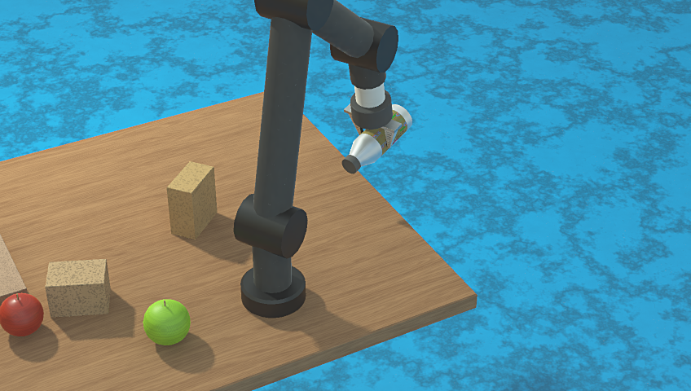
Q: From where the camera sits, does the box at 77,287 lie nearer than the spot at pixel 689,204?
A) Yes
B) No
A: A
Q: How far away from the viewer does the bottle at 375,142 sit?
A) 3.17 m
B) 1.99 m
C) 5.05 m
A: B
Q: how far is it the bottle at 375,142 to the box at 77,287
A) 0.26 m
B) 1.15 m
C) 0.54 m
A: C
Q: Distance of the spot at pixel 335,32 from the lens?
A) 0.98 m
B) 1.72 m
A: B
